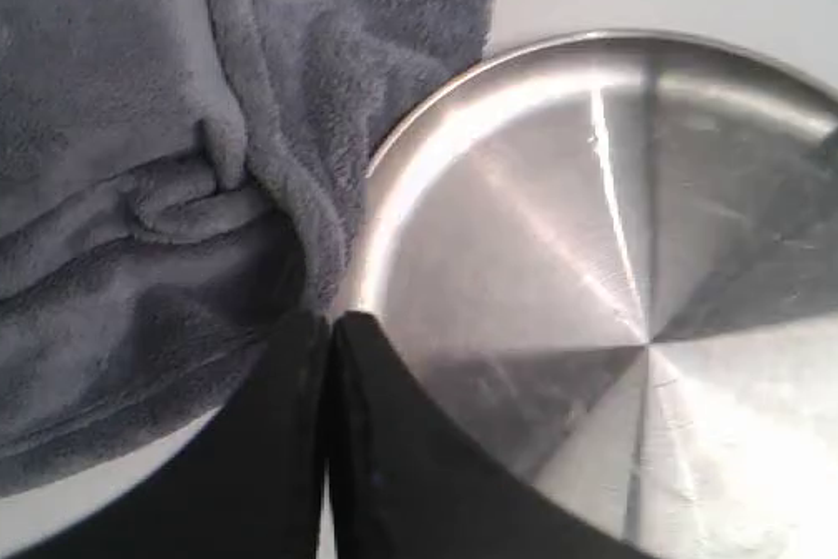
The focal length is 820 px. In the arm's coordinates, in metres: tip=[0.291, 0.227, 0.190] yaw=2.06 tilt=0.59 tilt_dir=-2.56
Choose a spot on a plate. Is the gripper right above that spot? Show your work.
Plate: pixel (587, 268)
Spot straight below the gripper: (341, 395)
Offset right in the image ≈ 0.099 m
Offset up in the image ≈ 0.052 m
Image right, in the arm's axes = (cos(yaw), sin(yaw)) = (cos(2.06), sin(2.06)) = (-0.470, 0.883)
Image up, in the arm's axes = (-sin(yaw), cos(yaw)) = (-0.883, -0.470)
Move = offset right * image right + offset up * image up = 0.099 * (-0.470, 0.883) + 0.052 * (-0.883, -0.470) = (-0.092, 0.063) m
New position = tip + move = (0.291, 0.227) + (-0.092, 0.063) = (0.199, 0.290) m
Length of the move = sqrt((-0.092)^2 + 0.063^2) = 0.112 m
Lined up (within 0.02 m)? 0.112 >= 0.02, so no
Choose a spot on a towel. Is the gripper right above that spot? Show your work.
Towel: pixel (72, 135)
Spot straight below the gripper: (341, 395)
Offset right in the image ≈ -0.090 m
Offset up in the image ≈ 0.083 m
Image right, in the arm's axes = (cos(yaw), sin(yaw)) = (cos(2.06), sin(2.06)) = (-0.470, 0.883)
Image up, in the arm's axes = (-sin(yaw), cos(yaw)) = (-0.883, -0.470)
Move = offset right * image right + offset up * image up = -0.090 * (-0.470, 0.883) + 0.083 * (-0.883, -0.470) = (-0.031, -0.118) m
New position = tip + move = (0.291, 0.227) + (-0.031, -0.118) = (0.260, 0.109) m
Length of the move = sqrt((-0.031)^2 + (-0.118)^2) = 0.122 m
Lined up (within 0.02 m)? 0.122 >= 0.02, so no
